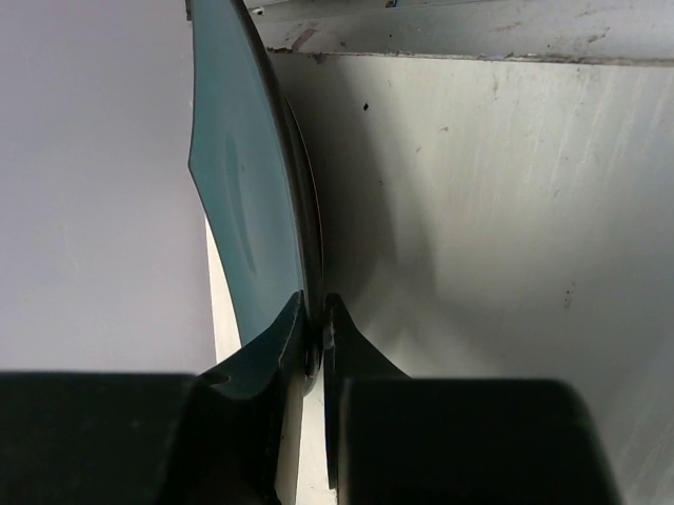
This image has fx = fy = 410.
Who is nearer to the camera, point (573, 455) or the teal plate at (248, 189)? Point (573, 455) is closer to the camera.
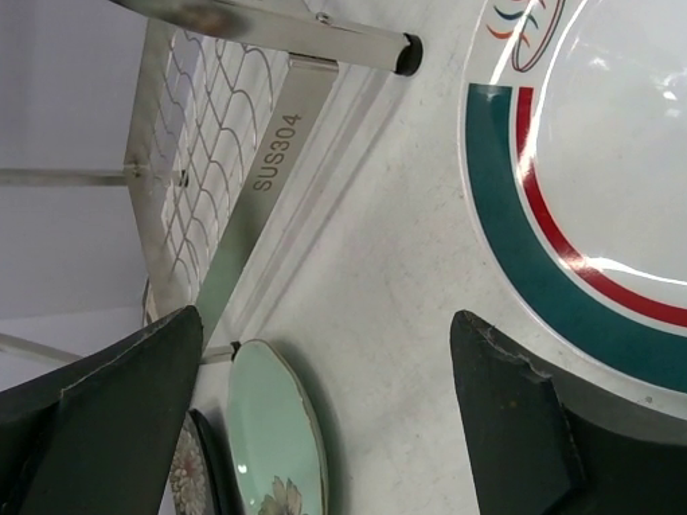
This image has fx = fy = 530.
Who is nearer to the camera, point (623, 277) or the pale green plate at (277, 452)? Point (623, 277) is closer to the camera.
